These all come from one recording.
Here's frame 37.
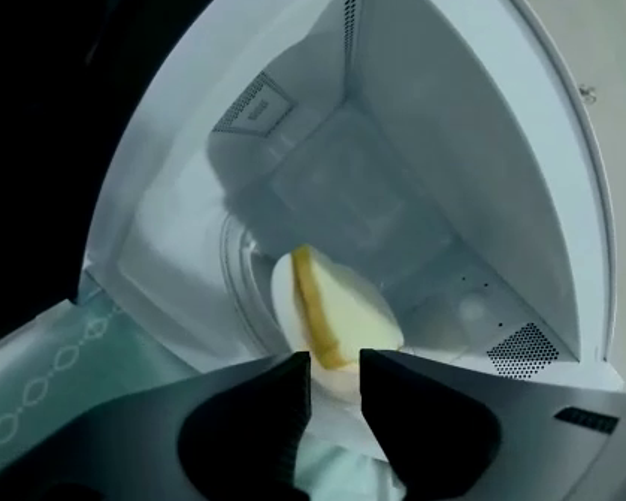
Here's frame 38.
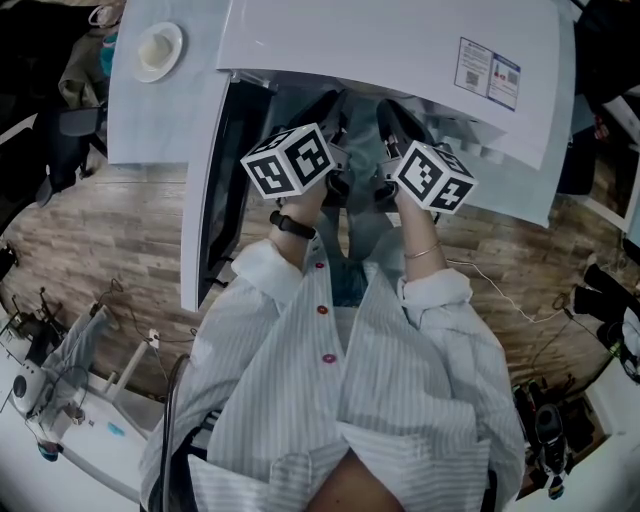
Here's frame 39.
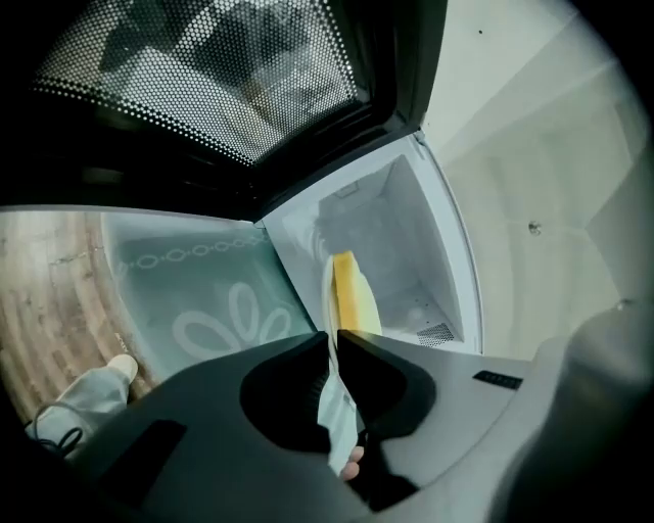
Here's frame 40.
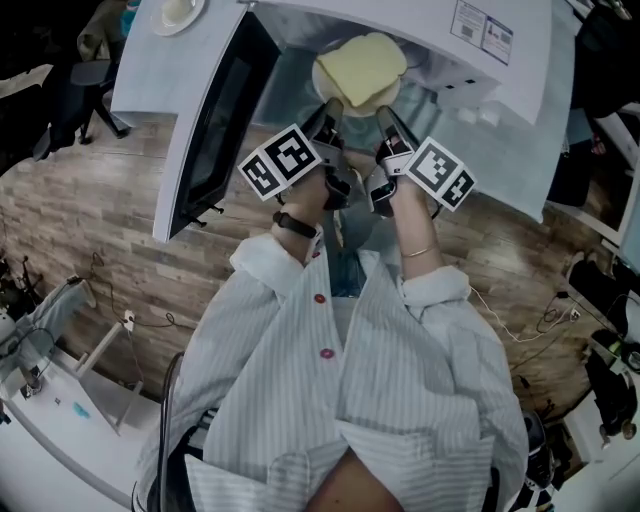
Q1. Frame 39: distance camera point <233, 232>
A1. Somewhere near 0.176 metres.

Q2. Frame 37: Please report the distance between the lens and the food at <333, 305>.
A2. Maybe 0.175 metres.

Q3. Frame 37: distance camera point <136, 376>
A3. Close to 0.110 metres.

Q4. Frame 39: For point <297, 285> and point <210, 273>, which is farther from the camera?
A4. Point <297, 285>, by depth.

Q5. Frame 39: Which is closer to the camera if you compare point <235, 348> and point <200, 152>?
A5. Point <200, 152> is in front.

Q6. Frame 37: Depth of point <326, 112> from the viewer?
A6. Roughly 0.263 metres.

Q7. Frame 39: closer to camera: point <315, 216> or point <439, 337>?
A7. Point <439, 337>, by the look of it.

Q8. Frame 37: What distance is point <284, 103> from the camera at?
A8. Its depth is about 0.201 metres.

